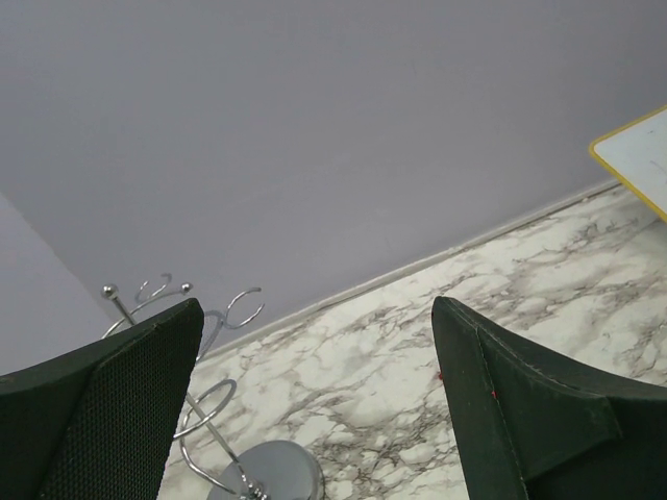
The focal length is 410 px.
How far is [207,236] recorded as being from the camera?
0.705 m

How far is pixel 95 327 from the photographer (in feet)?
2.259

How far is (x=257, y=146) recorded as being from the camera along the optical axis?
0.651 meters

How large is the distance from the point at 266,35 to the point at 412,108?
0.249 m

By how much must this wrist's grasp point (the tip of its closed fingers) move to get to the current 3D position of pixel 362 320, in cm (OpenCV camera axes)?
(4.8, 8.9, 53.3)

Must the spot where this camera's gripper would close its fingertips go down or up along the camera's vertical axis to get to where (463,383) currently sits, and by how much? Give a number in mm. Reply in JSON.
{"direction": "down", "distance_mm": 18}

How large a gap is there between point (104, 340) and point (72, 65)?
630mm

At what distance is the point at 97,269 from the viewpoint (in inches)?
27.56

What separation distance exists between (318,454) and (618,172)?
0.552 m

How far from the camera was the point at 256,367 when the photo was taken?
0.684 meters

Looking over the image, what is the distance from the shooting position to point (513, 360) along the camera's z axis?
0.285 ft

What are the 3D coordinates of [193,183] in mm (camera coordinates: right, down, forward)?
(-234, -116, 661)

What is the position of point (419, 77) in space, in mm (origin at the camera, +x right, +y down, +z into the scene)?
(129, -280, 640)

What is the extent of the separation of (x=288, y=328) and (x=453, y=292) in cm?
30.1

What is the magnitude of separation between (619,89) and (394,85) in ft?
1.312

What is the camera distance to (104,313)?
2.392 ft

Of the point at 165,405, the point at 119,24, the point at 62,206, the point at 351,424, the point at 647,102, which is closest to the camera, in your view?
the point at 165,405

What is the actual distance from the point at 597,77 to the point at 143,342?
823 mm

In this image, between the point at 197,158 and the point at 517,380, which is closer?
the point at 517,380

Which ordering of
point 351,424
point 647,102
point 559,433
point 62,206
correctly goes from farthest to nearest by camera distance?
point 647,102, point 62,206, point 351,424, point 559,433

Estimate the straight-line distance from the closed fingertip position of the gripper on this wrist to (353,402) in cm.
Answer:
43.1

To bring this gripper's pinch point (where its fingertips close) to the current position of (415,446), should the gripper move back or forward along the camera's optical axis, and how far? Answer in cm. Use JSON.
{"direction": "forward", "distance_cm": 30.5}

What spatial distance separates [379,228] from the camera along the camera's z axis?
29.30 inches

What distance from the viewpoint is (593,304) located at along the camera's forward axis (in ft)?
1.727

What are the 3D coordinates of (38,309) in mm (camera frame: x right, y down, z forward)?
(-434, 79, 586)

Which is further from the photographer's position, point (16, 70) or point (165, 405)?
point (16, 70)

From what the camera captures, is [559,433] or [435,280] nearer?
[559,433]
